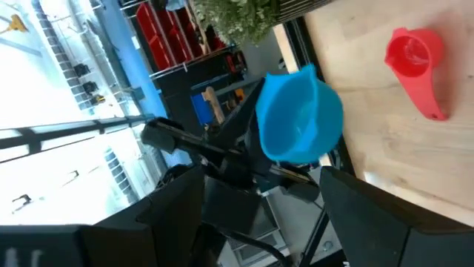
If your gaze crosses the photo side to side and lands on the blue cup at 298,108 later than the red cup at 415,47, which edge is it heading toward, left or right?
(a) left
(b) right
(a)
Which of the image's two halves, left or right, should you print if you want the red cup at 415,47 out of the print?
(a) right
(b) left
(b)
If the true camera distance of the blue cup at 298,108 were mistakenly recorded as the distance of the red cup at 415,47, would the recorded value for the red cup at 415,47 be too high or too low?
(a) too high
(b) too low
(b)
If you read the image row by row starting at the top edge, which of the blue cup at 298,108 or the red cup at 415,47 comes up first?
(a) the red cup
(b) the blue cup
(a)
